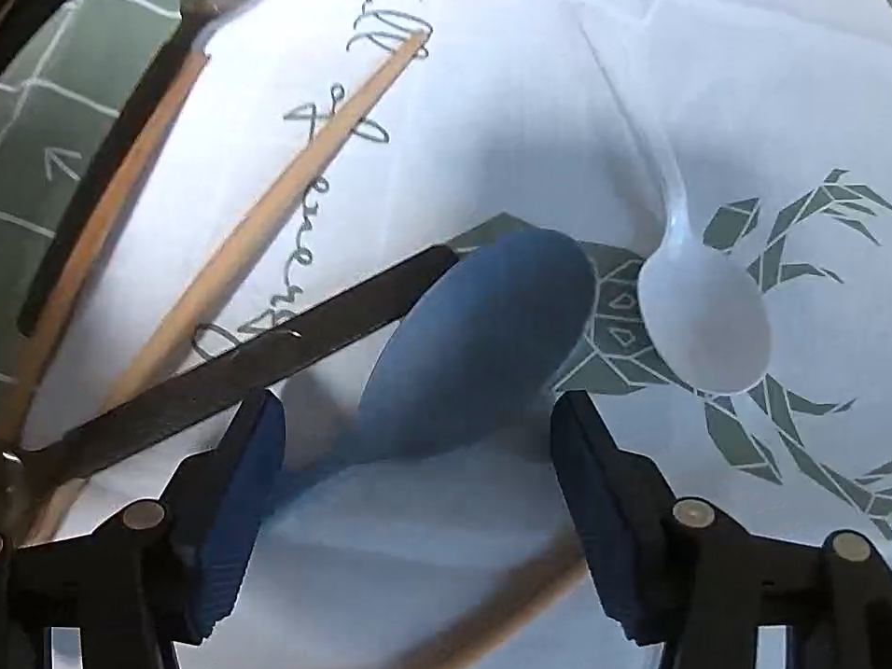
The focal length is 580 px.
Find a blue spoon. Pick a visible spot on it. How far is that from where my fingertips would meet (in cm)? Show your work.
Where the fingertips would meet: pixel (423, 411), depth ≈ 12.9 cm
Blue spoon: pixel (491, 333), depth ≈ 11.7 cm
Ahead = object depth - fingertip depth = 11.7 - 12.9 = -1.2 cm
Right of the fingertips ≈ 1.4 cm
Down from the fingertips ≈ -2.0 cm
Distance = √(ahead² + right² + down²) = √((-1.2)² + 1.4² + (-2.0)²) = 2.7 cm
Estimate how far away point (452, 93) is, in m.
0.166
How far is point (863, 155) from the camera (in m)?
0.152
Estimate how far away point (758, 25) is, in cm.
17.6
